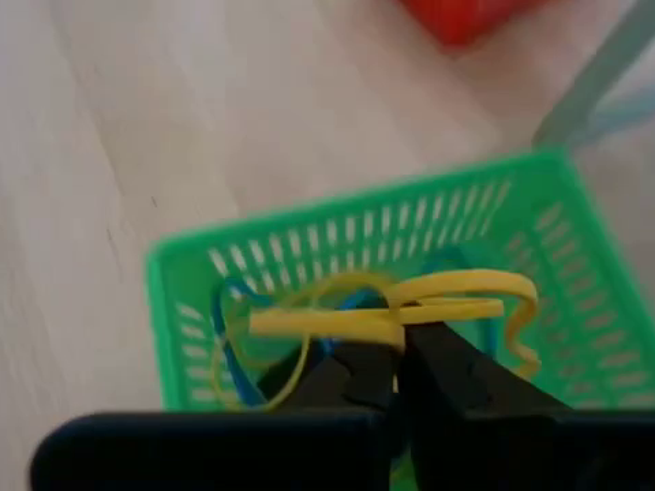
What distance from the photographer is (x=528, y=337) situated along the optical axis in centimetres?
19.3

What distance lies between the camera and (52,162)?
0.226m

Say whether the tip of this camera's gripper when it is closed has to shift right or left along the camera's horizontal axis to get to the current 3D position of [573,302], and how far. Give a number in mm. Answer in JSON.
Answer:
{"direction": "right", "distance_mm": 78}

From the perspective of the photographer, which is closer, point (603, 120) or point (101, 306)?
point (101, 306)

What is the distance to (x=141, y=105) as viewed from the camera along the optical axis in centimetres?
23.9

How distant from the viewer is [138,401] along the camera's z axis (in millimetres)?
184

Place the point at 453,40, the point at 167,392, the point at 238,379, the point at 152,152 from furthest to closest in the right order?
the point at 453,40, the point at 152,152, the point at 238,379, the point at 167,392

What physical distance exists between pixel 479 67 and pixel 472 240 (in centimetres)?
11.4

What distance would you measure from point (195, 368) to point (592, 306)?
14.1cm

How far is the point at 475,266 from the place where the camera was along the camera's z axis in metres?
0.202

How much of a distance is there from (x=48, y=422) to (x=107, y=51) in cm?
19.2

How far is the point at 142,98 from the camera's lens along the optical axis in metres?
0.241

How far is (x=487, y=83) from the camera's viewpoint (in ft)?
0.809

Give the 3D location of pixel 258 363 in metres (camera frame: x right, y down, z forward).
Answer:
(-0.028, 0.049, 0.185)

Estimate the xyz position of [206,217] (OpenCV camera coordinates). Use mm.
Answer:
(-57, -13, 215)

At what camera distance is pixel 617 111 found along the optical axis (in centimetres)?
23.8

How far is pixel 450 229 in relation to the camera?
18.9cm

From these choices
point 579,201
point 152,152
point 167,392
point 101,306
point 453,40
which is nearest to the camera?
point 167,392

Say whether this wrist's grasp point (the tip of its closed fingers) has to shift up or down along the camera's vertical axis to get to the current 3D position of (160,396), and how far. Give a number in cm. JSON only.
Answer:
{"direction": "down", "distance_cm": 4.4}

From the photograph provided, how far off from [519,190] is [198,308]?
0.131m

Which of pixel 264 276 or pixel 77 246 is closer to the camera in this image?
pixel 264 276

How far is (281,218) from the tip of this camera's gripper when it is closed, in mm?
61

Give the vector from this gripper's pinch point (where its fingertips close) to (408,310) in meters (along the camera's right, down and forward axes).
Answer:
(0.000, -0.004, -0.015)

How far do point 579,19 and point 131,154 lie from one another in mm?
275

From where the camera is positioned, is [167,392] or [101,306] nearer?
[167,392]

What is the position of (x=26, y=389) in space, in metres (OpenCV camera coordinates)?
(-0.122, 0.058, 0.186)

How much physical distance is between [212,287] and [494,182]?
114 millimetres
